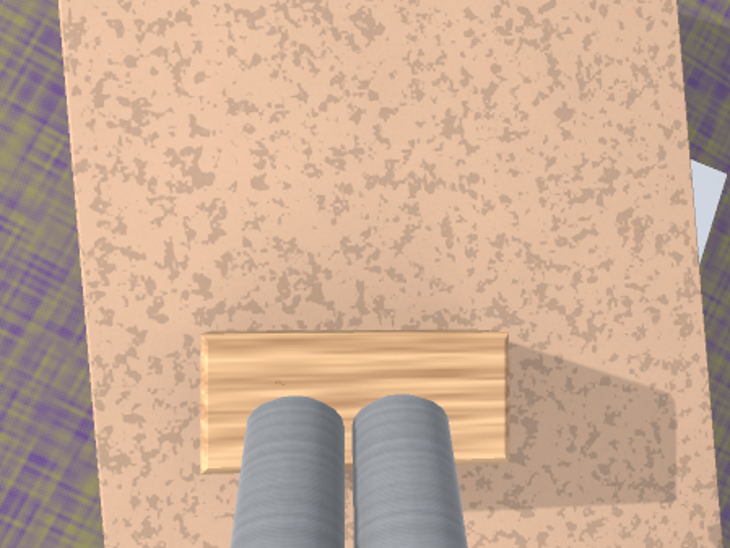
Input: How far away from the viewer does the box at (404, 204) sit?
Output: Maybe 15.0 cm.
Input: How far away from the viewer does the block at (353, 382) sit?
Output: Maybe 11.9 cm.
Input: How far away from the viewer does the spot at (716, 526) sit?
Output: Maybe 15.6 cm.
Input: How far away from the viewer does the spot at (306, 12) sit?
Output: Maybe 14.9 cm.
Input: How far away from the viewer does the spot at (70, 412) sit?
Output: Maybe 22.1 cm.
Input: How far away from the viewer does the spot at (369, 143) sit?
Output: Maybe 14.9 cm.
